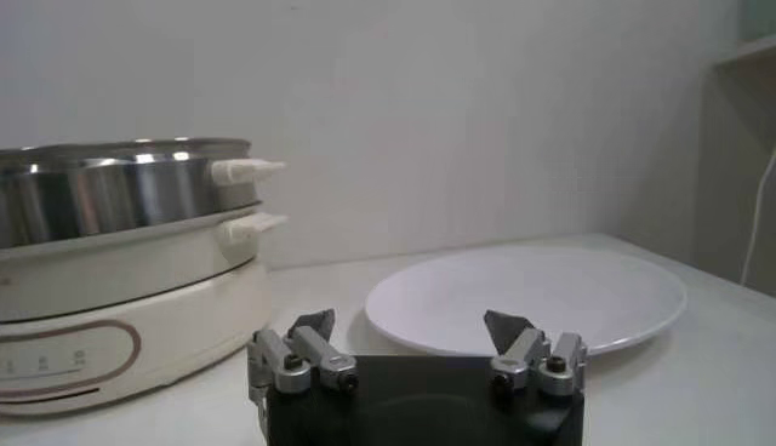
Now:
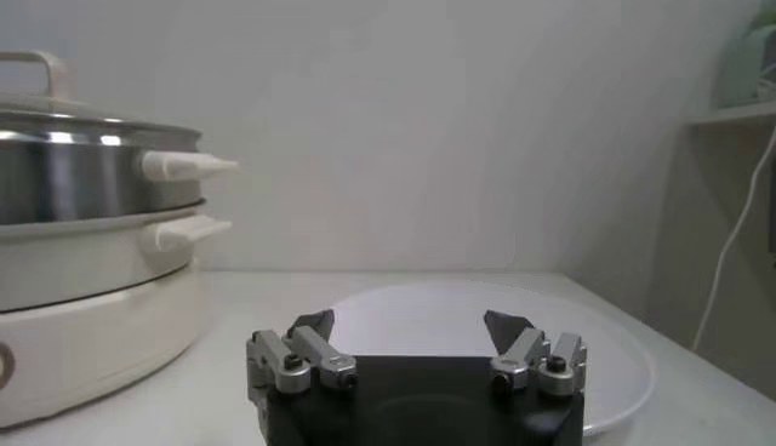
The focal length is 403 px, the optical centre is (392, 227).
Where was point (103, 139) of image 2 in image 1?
[176, 156]
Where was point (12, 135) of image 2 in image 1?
[110, 161]
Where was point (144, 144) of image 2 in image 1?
[208, 156]
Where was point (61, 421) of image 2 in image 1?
[177, 388]
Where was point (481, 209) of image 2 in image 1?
[512, 178]
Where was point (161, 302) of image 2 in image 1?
[238, 288]
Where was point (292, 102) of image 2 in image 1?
[322, 105]
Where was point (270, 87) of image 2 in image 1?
[301, 94]
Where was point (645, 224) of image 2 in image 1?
[681, 172]
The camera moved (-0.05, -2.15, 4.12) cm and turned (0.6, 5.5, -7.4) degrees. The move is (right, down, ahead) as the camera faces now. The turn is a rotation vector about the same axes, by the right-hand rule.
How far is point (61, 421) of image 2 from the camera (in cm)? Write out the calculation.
Match in image 1: (177, 388)
Lens distortion: small
With the camera's turn undone = (177, 388) rotated by (-0.6, -5.5, 7.4) degrees = (102, 369)
Shift in y = 369 - 421 = -52 px
Pixels from centre = 369 - 227 = 142 px
Depth = (focal length * move down - pixels from centre * move ahead) / shift = (403 * (-2.15) - 142 * 4.12) / (-52) = (-866.45 - 585.04) / (-52) = -1451.49 / (-52) = 27.9 cm
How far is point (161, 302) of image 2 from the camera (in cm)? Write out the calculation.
Match in image 1: (238, 288)
Lens distortion: small
With the camera's turn undone = (238, 288) rotated by (-0.6, -5.5, 7.4) degrees = (184, 271)
Shift in y = 271 - 302 = -31 px
Pixels from centre = 271 - 227 = 44 px
Depth = (focal length * move down - pixels from centre * move ahead) / shift = (403 * (-2.15) - 44 * 4.12) / (-31) = (-866.45 - 181.28) / (-31) = -1047.73 / (-31) = 33.8 cm
